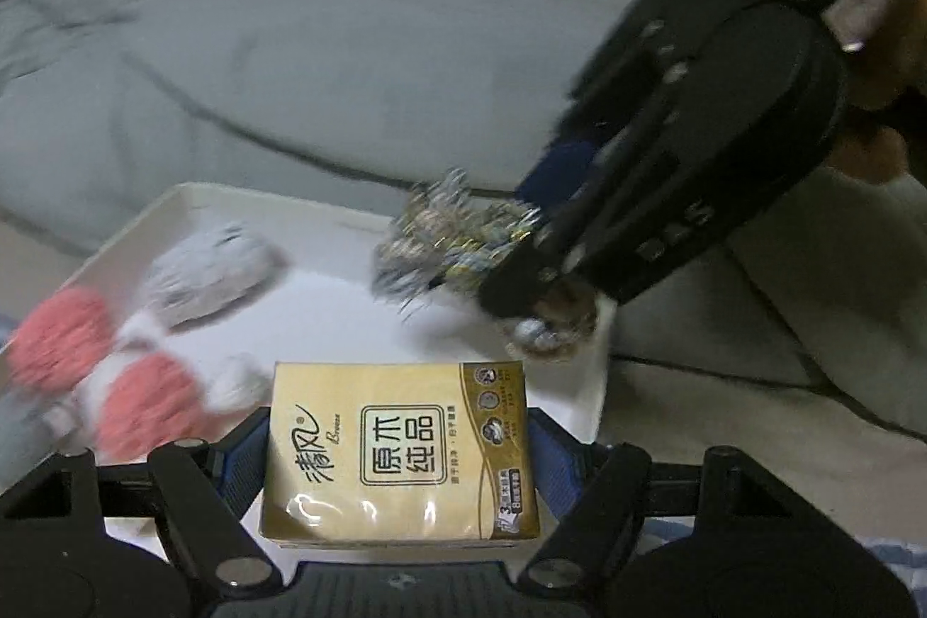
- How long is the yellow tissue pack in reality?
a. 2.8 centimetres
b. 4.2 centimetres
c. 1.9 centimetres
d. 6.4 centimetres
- d. 6.4 centimetres
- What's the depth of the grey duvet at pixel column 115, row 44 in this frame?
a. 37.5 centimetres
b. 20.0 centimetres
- a. 37.5 centimetres
